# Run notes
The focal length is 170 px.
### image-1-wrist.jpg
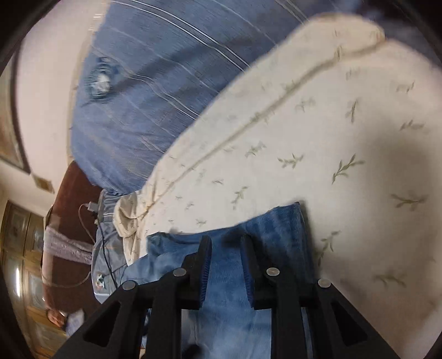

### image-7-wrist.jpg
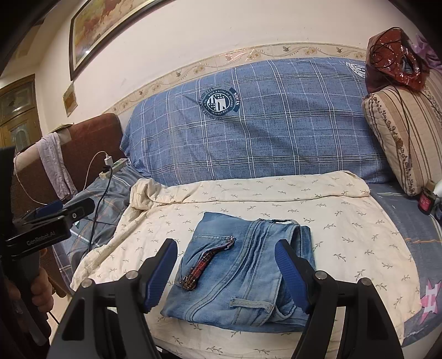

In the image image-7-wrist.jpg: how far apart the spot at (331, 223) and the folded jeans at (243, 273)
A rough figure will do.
0.21 m

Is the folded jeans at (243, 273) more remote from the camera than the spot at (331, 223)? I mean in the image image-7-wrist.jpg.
nope

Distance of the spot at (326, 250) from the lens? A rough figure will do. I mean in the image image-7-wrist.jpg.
0.25 m

